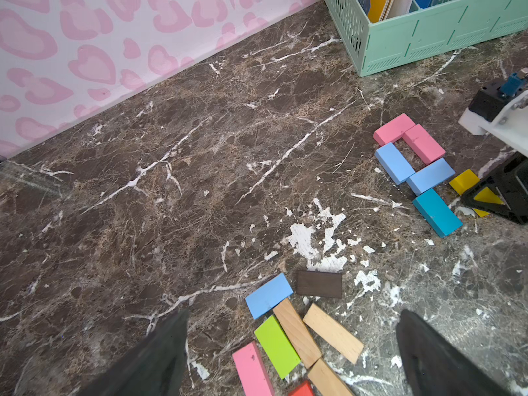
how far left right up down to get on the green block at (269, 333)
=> The offset is 2.9cm left and 18.2cm down.
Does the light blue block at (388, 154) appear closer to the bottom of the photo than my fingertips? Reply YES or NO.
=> NO.
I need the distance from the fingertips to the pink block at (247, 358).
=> I'd put it at 23.1cm.
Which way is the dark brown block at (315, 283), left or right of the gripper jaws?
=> Easy: right.
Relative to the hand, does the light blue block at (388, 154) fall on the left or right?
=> Confirmed: right.
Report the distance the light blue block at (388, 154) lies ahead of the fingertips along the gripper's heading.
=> The light blue block at (388, 154): 27.8cm.
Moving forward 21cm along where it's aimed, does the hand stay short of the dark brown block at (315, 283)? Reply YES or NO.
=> NO
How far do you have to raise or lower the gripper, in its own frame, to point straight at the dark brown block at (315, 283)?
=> Shift 14.1cm down.
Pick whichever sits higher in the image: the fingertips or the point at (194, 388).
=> The fingertips are higher in the image.
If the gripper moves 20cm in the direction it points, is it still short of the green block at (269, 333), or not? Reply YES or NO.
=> NO
